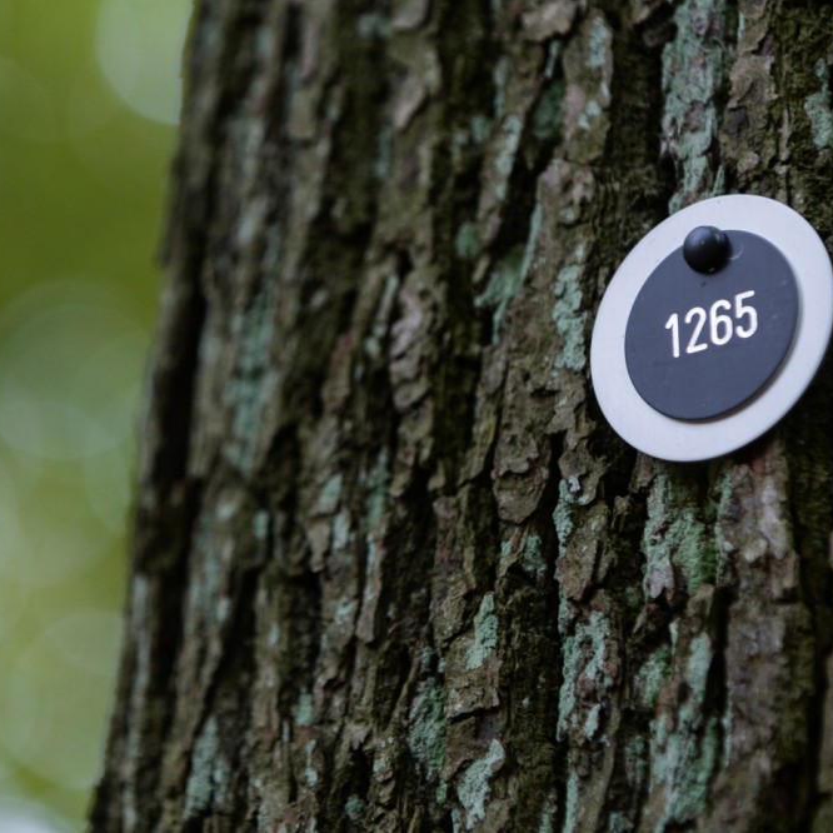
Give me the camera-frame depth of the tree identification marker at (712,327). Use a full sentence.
The tree identification marker at (712,327) has a depth from the camera of 254 mm.
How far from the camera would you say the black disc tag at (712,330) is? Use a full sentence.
The distance between the lens and the black disc tag at (712,330) is 254 mm.
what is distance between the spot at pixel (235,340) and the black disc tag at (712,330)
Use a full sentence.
The real-world distance between the spot at pixel (235,340) and the black disc tag at (712,330) is approximately 118 mm.
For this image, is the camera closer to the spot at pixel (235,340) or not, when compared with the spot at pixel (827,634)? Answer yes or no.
No.
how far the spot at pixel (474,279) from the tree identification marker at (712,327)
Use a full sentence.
The Euclidean distance from the spot at pixel (474,279) to the tree identification marker at (712,327) measures 59 mm.
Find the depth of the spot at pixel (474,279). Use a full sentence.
The spot at pixel (474,279) has a depth from the camera of 304 mm.
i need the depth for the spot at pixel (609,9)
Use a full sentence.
The camera's distance to the spot at pixel (609,9) comes out to 306 mm.
